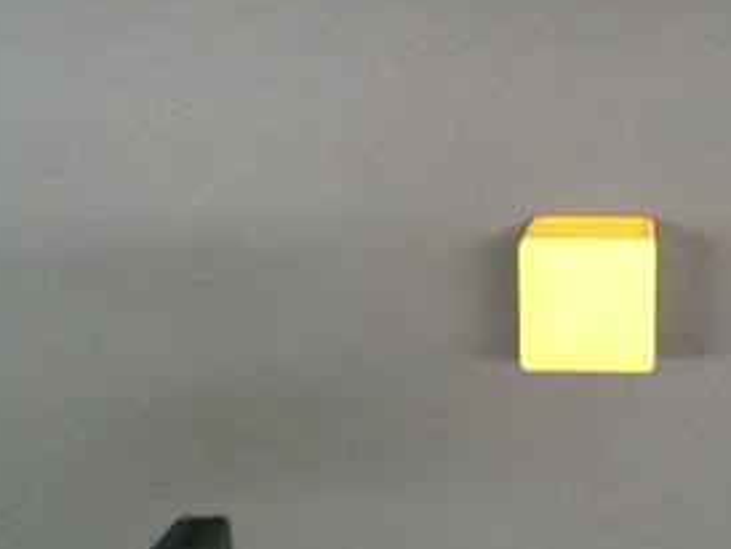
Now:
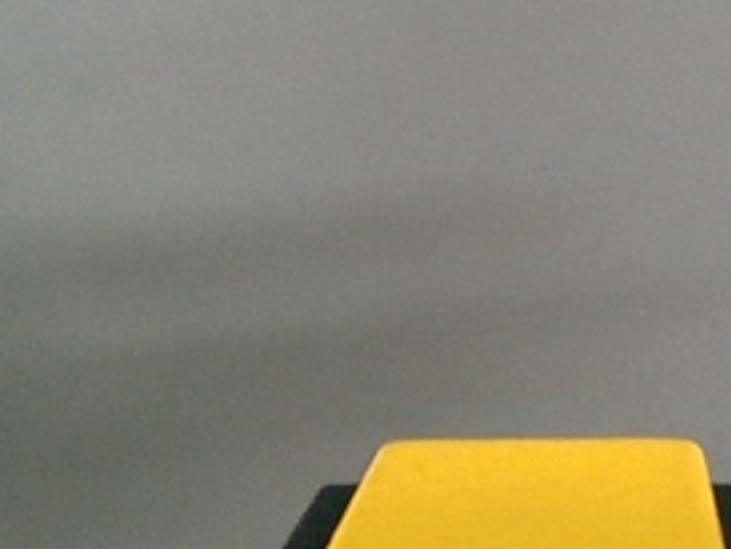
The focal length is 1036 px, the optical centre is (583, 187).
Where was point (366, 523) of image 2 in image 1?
moved
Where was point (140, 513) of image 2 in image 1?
out of view
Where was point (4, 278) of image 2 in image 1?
out of view
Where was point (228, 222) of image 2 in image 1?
out of view
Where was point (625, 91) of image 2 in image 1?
out of view
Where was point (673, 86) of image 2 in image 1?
out of view
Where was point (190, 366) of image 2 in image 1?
out of view
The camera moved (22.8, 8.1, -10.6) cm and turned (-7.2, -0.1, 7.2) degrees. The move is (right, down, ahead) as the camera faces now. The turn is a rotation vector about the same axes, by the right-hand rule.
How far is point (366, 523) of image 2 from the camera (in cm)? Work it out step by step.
Match in image 1: it moved, so can't triangulate
Depth by eye ≈ 13.4 cm
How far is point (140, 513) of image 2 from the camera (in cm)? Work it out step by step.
Match in image 1: out of view, so can't triangulate
Depth by eye ≈ 62.2 cm
